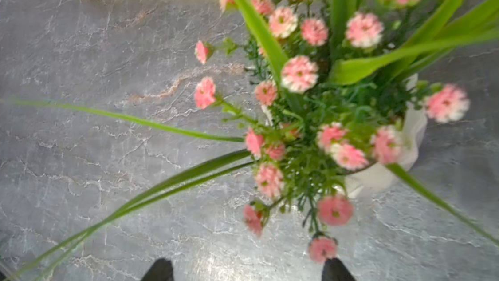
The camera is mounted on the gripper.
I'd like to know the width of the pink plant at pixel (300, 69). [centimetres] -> 1.1
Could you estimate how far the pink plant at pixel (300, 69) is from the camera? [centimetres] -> 9.6
